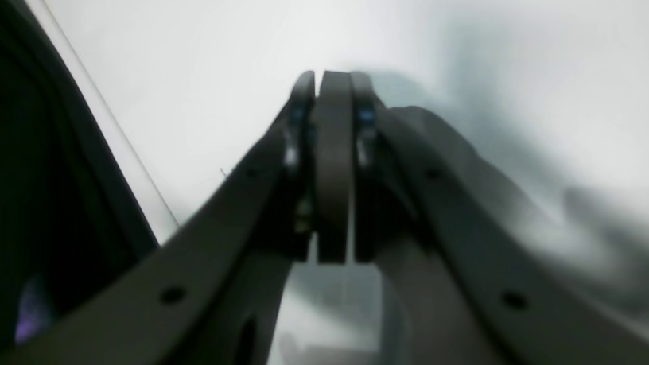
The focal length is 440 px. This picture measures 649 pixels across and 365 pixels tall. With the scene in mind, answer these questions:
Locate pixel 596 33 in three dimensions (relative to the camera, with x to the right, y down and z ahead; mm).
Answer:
(75, -41, 114)

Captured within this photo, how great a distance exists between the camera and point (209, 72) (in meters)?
0.158

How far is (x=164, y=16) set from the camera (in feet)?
0.528

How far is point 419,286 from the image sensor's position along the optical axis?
78 mm

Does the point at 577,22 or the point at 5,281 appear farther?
the point at 5,281

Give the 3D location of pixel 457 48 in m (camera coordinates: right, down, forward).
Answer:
(0.040, -0.041, 0.127)

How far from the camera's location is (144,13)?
164mm

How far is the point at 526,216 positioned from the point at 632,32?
58 millimetres

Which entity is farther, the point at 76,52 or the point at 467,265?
the point at 76,52

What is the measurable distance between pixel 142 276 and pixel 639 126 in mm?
126

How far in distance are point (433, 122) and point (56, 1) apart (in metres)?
0.161

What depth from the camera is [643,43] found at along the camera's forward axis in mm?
111

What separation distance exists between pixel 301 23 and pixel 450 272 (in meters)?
0.106

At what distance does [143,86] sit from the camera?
16.9cm

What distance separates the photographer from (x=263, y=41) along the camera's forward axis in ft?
0.487

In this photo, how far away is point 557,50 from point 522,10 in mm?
15

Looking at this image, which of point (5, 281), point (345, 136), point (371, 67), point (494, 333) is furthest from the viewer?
point (5, 281)

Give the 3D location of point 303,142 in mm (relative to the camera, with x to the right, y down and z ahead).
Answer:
(-4, -9, 93)

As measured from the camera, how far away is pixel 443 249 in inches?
2.65

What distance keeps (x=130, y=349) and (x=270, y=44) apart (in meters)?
0.117

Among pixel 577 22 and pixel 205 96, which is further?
pixel 205 96

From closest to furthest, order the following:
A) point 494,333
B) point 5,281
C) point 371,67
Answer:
point 494,333
point 371,67
point 5,281

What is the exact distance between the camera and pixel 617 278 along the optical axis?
122 mm
